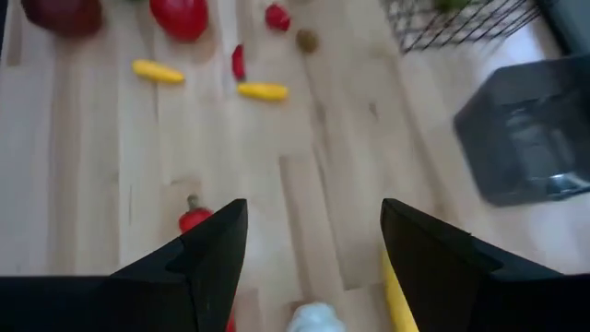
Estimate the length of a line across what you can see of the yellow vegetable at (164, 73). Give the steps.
Real size ≈ 6.3 cm
Edge pixels: (132, 65), (184, 78)
Apparent size = √((184 − 132)² + (78 − 65)²) = 54 px
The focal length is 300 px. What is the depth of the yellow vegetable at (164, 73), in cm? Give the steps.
Distance = focal length × real size / apparent size = 300 × 6.3 / 54 = 35.0 cm
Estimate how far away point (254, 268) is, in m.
0.309
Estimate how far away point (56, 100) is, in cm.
35.7
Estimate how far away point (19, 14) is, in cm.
39.2
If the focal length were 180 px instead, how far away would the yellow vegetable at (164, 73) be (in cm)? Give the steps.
Distance = focal length × real size / apparent size = 180 × 6.3 / 54 = 21.0 cm
